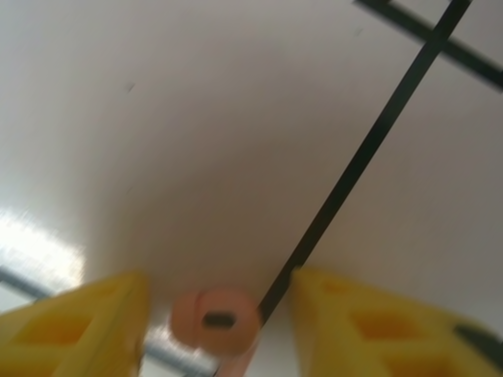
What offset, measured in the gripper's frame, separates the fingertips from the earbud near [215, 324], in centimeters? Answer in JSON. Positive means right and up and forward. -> {"right_cm": -0.1, "up_cm": -0.1, "forward_cm": -0.9}
